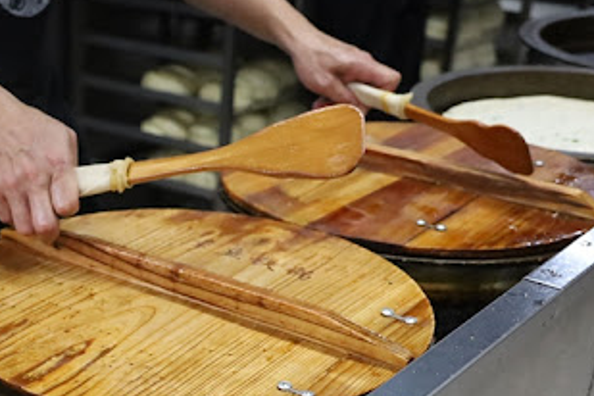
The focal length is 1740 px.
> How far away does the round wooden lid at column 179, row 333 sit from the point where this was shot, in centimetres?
It's 171.5 centimetres away.
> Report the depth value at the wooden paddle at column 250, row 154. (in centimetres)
The camera is 183.5 centimetres from the wooden paddle at column 250, row 154.
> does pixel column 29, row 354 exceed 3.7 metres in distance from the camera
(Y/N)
N
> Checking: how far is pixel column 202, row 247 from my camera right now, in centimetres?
It's 189.6 centimetres away.
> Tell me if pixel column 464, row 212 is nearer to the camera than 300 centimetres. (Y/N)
Y
